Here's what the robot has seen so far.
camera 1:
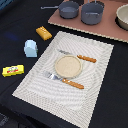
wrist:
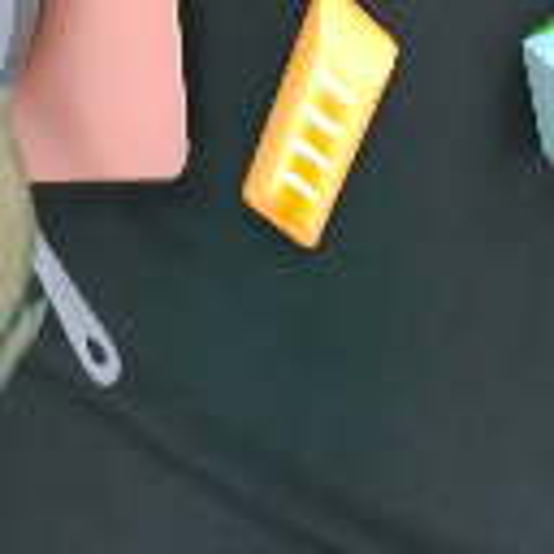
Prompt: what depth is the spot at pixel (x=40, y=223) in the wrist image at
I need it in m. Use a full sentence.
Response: The camera depth at the spot at pixel (x=40, y=223) in the wrist image is 0.312 m.

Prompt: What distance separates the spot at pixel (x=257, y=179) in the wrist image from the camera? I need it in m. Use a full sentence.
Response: The camera depth at the spot at pixel (x=257, y=179) in the wrist image is 0.285 m.

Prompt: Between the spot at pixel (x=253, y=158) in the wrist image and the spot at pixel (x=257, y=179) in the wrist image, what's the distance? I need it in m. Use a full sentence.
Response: As the crow flies, the spot at pixel (x=253, y=158) in the wrist image to the spot at pixel (x=257, y=179) in the wrist image is 0.020 m.

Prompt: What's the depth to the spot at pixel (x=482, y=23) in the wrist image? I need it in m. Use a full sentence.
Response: Looking through the camera, the spot at pixel (x=482, y=23) in the wrist image is about 0.280 m away.

